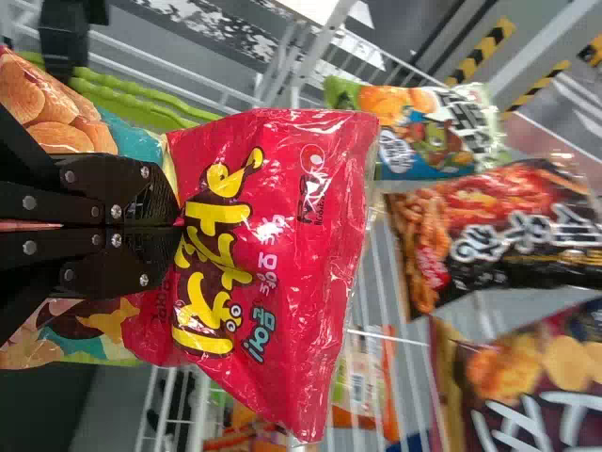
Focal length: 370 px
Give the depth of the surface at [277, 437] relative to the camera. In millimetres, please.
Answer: Approximately 411 millimetres.
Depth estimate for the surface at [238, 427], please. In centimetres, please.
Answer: Somewhere near 48.6 centimetres.
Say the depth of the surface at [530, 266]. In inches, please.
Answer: Looks like 13.7 inches.
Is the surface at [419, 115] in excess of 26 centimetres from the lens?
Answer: yep
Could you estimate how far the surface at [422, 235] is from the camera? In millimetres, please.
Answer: It's about 404 millimetres away.
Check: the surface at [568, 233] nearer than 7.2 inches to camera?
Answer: nope
